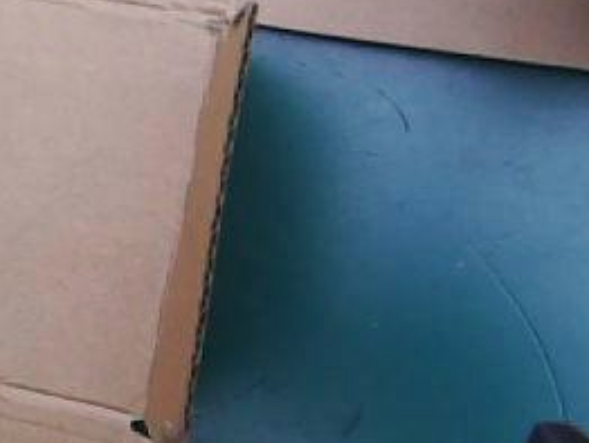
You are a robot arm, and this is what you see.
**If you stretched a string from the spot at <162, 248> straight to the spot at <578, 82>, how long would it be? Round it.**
About 10 cm

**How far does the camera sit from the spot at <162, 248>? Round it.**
About 26 cm

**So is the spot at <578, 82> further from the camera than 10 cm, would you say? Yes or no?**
Yes

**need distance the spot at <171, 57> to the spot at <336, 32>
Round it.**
About 4 cm

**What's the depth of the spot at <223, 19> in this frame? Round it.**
About 27 cm

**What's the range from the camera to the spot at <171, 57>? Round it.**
About 27 cm

